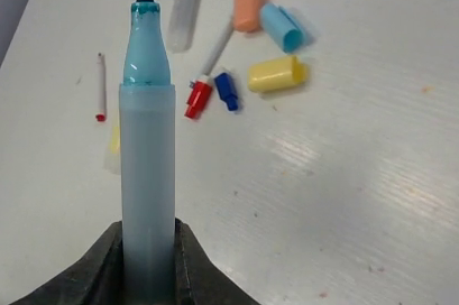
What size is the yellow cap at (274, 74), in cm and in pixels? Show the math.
Real span ≈ 4.6 cm
Endpoints: (248, 81), (307, 67)
Span in the image = √((307 − 248)² + (81 − 67)²) = 61 px
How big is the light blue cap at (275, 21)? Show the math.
Real span ≈ 4.5 cm
Endpoints: (262, 8), (300, 46)
Span in the image = √((300 − 262)² + (46 − 8)²) = 54 px
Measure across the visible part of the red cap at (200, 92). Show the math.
Real span ≈ 4.0 cm
Endpoints: (190, 118), (207, 76)
Span in the image = √((207 − 190)² + (118 − 76)²) = 45 px
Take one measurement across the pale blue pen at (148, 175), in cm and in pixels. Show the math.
Real span ≈ 1.4 cm
Endpoints: (121, 175), (174, 175)
Span in the image = 174 − 121 = 53 px
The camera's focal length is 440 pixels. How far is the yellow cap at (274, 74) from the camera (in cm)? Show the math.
Depth = focal length × real span / span in the image = 440 × 4.6 / 61 = 33.2 cm
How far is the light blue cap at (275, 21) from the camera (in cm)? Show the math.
Depth = focal length × real span / span in the image = 440 × 4.5 / 54 = 36.7 cm
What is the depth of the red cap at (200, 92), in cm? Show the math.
Depth = focal length × real span / span in the image = 440 × 4.0 / 45 = 39.1 cm
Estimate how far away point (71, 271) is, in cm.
9.8
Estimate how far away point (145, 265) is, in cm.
11.8
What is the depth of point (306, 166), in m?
0.327
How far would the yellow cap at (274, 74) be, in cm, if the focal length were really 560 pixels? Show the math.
Depth = focal length × real span / span in the image = 560 × 4.6 / 61 = 42.2 cm
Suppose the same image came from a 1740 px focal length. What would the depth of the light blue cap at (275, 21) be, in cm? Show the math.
Depth = focal length × real span / span in the image = 1740 × 4.5 / 54 = 145.0 cm
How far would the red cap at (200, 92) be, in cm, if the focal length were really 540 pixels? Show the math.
Depth = focal length × real span / span in the image = 540 × 4.0 / 45 = 48.0 cm
